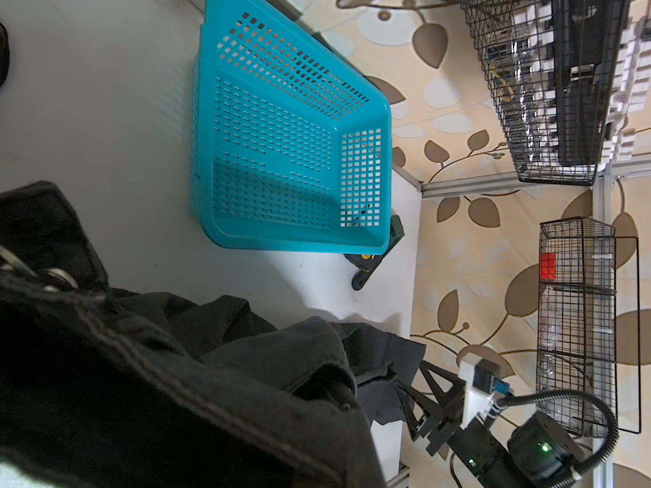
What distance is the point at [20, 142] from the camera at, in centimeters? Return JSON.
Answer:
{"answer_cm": 29.7}
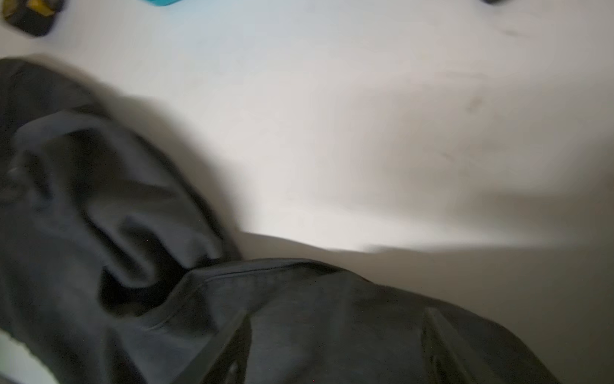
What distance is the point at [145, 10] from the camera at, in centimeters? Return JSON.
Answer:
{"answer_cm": 31.7}
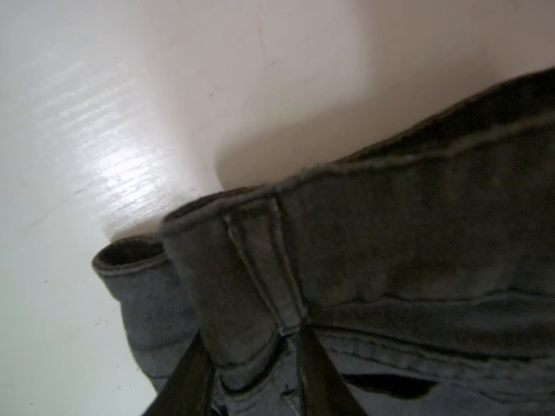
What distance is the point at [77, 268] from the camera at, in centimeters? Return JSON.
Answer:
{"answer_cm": 9.3}
